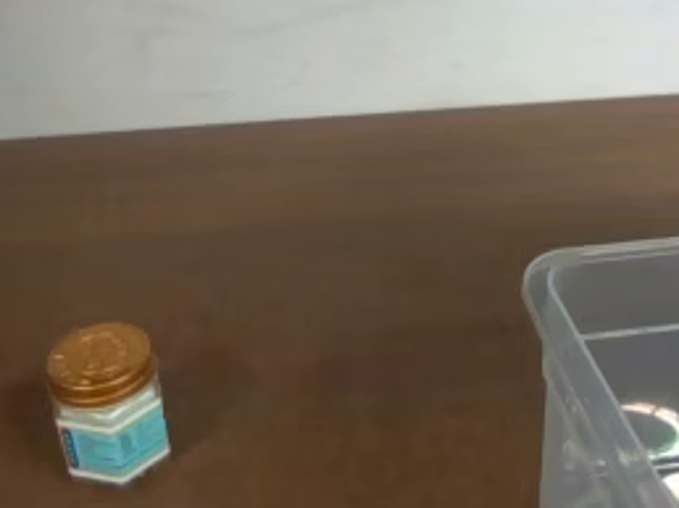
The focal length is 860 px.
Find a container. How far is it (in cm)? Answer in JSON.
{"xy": [101, 364], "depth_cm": 30.8}
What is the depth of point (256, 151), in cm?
58.2
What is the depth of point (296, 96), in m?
0.622
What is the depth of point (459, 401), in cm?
36.0
